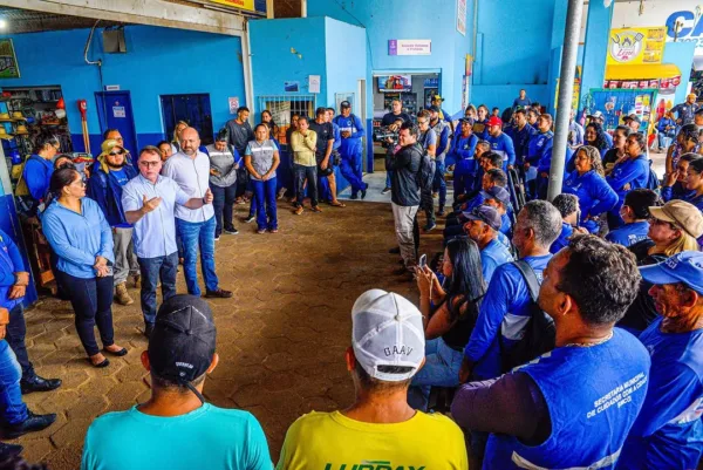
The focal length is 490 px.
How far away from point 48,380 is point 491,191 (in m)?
4.27

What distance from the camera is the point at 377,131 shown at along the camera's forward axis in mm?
15781

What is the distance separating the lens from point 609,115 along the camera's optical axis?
12039 millimetres

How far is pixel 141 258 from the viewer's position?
15.3ft

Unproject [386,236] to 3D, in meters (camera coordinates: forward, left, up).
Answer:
(8.13, -0.57, -0.02)

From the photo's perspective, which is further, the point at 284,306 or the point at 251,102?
the point at 251,102

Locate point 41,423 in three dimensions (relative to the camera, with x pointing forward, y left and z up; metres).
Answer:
(3.65, 2.31, -1.41)

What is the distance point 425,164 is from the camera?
614 centimetres

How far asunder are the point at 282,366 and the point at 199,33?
7.98m

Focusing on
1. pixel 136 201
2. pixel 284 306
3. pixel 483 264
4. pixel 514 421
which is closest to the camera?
pixel 514 421

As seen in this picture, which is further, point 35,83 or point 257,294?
point 35,83

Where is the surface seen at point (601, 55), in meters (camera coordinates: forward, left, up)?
(13.15, -6.72, 4.82)

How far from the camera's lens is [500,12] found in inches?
730

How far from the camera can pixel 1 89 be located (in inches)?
456

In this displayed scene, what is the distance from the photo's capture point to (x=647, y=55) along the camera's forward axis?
17.9m

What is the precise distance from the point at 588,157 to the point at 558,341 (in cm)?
396

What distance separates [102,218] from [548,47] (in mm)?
18456

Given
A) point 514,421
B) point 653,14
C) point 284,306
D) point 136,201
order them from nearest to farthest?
point 514,421 → point 136,201 → point 284,306 → point 653,14

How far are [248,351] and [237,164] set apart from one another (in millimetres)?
3945

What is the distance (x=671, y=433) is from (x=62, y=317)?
572 cm

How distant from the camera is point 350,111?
1140 cm

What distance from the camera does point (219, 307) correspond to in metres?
5.66
